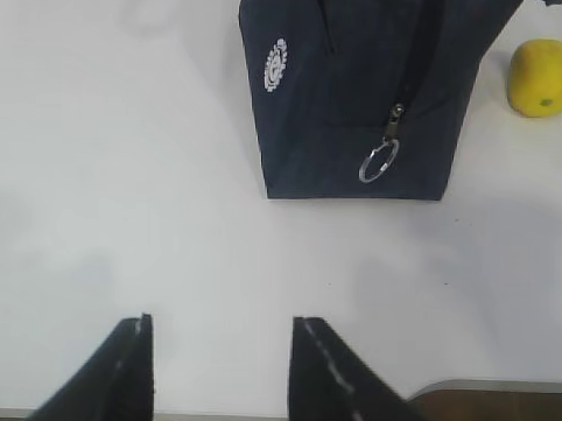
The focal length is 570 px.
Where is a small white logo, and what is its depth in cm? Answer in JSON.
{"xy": [279, 55], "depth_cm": 41.0}
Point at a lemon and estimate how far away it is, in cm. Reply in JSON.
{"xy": [541, 72], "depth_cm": 44.9}
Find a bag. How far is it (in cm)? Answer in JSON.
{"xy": [367, 40], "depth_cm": 32.5}
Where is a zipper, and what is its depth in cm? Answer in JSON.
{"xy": [427, 34], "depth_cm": 32.2}
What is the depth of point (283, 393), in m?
0.36
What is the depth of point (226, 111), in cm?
49.6
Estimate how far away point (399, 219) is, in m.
0.42
